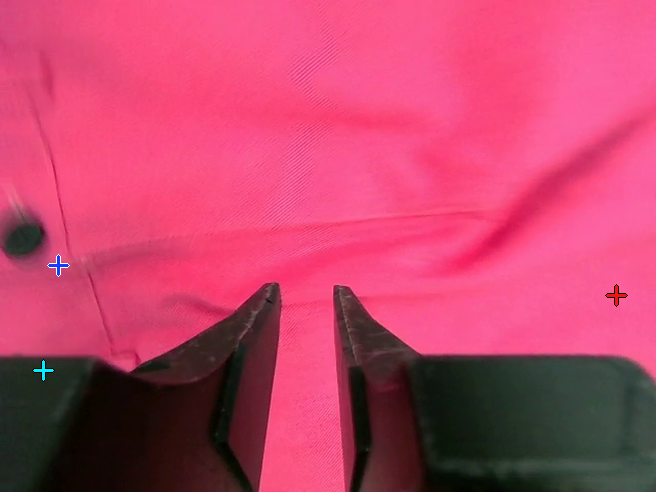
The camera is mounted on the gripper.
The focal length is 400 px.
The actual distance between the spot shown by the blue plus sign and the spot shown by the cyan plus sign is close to 19.2 centimeters.
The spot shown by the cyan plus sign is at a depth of 3.4 centimeters.
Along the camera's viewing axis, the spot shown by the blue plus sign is 19.5 centimeters out.
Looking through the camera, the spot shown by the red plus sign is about 26.7 centimeters away.
